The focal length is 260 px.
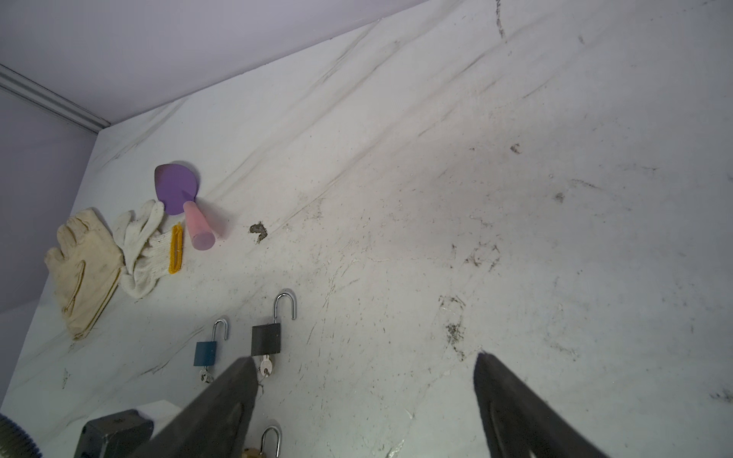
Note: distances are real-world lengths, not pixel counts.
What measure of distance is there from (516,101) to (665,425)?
25.3cm

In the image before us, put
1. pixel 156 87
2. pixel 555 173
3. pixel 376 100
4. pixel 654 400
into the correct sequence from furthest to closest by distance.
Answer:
pixel 156 87 > pixel 376 100 > pixel 555 173 > pixel 654 400

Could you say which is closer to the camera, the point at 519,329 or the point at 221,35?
the point at 519,329

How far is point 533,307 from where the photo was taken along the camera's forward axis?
0.204 metres

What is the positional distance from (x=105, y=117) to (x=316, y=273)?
712mm

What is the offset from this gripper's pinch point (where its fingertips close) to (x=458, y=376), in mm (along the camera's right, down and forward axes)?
(80, 68, 115)

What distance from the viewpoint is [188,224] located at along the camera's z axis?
13.35 inches

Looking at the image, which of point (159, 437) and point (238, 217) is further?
point (238, 217)

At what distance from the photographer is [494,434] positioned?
3.23 inches

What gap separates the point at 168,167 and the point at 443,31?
452 millimetres

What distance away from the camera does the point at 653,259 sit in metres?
0.186

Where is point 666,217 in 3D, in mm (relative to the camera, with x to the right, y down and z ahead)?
(225, -3, 190)

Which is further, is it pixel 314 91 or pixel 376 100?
pixel 314 91

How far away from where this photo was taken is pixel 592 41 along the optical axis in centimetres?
24.4

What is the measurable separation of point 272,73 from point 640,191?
1.528ft

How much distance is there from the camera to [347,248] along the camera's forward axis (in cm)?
27.8

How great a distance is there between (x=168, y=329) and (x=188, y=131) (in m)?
0.312

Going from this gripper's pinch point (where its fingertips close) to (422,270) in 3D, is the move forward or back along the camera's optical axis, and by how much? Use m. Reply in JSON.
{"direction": "forward", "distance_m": 0.149}

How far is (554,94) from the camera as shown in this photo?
9.58 inches

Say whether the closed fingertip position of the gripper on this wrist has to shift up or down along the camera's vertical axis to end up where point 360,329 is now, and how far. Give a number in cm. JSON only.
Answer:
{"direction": "down", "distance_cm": 4.7}

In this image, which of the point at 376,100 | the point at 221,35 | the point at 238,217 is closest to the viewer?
the point at 376,100

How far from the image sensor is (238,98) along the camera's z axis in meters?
0.430

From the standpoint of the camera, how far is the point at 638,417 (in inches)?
6.59

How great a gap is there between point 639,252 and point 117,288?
25.16 inches

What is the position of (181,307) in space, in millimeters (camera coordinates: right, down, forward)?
(-243, 108, 346)

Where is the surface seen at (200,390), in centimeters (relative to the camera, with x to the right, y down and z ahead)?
(-18.7, 18.3, 29.7)

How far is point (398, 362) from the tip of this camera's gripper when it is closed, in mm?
154
